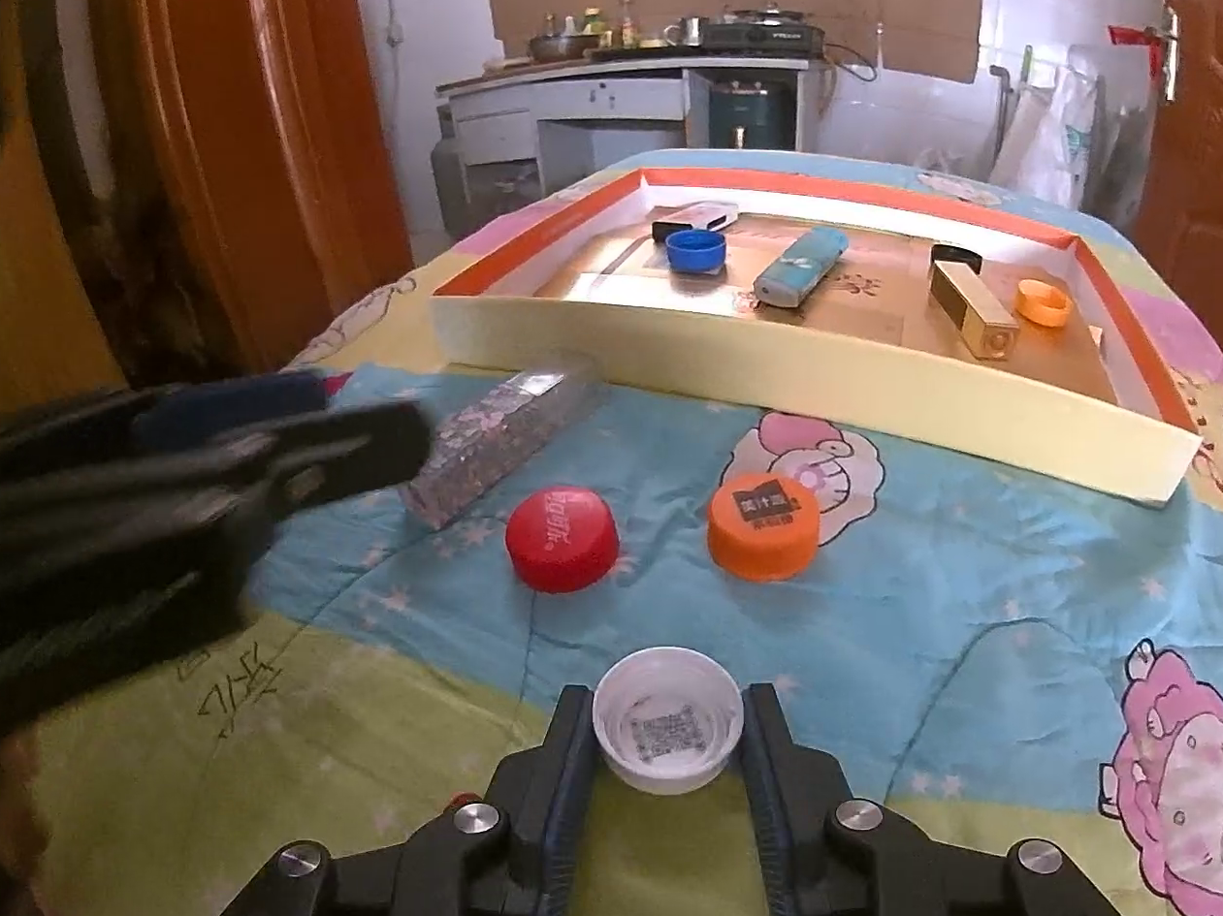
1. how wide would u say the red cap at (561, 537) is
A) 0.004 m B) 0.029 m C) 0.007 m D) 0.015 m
B
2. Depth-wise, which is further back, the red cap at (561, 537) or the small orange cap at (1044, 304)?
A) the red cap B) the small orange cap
B
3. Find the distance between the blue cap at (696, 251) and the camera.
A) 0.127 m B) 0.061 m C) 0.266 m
C
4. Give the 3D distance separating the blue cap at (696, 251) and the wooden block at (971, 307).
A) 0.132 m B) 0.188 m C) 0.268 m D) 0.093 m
A
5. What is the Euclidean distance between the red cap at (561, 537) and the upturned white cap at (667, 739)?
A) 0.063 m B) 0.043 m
A
